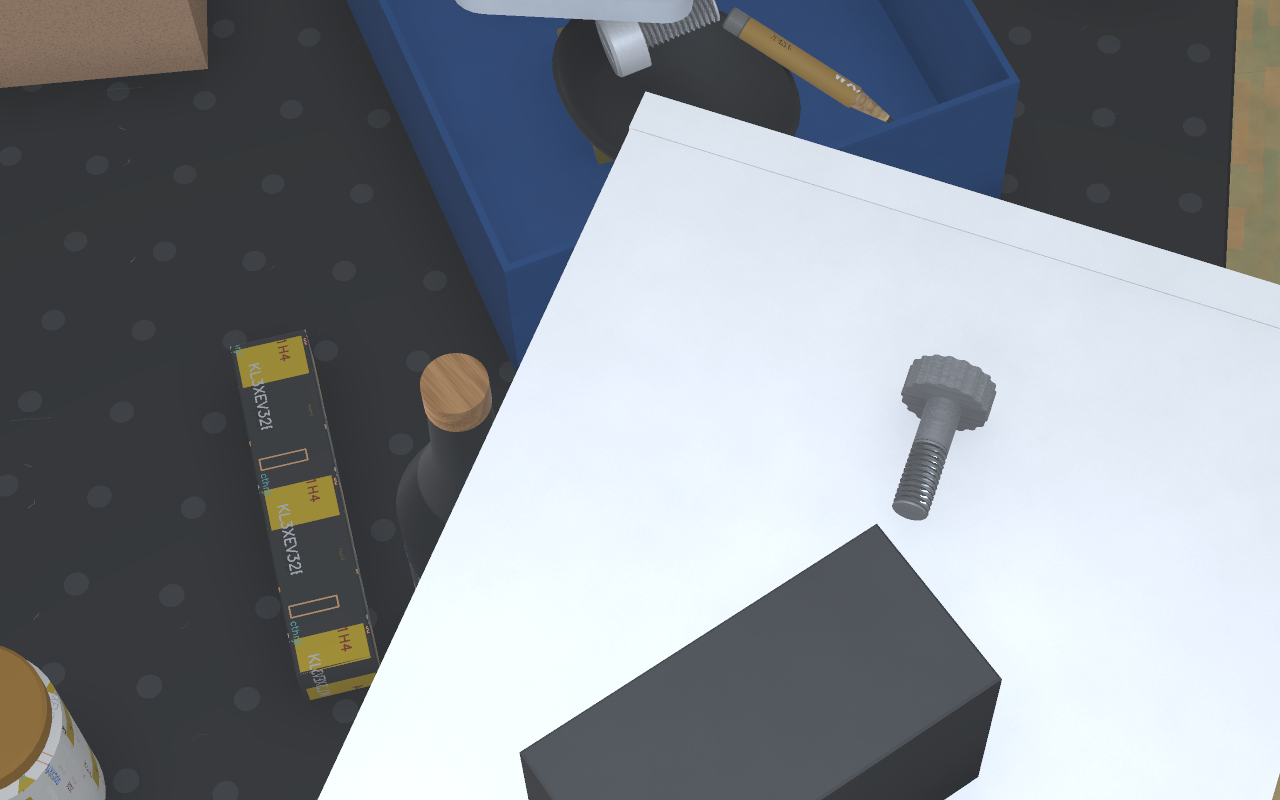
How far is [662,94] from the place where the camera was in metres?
1.528

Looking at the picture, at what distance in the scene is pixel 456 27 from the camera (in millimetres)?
1602

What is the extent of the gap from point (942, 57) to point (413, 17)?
0.324 metres

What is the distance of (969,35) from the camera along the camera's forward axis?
146.9cm

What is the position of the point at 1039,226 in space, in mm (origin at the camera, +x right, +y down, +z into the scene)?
(135, -59, 892)

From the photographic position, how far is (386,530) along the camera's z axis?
1.446m

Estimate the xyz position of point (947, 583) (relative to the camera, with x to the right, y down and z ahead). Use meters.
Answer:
(0.097, 0.058, 0.831)

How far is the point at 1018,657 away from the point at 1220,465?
3.75 inches

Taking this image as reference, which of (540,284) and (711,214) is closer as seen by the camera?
(711,214)

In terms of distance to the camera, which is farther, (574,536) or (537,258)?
(537,258)

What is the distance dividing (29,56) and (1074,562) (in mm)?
924

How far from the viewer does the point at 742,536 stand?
0.841 m

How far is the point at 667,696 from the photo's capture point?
73.1cm

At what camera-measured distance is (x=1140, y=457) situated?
0.850 meters

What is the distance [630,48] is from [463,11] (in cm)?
16.2

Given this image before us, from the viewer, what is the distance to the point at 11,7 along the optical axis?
152.6 cm

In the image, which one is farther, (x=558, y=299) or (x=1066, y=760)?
(x=558, y=299)
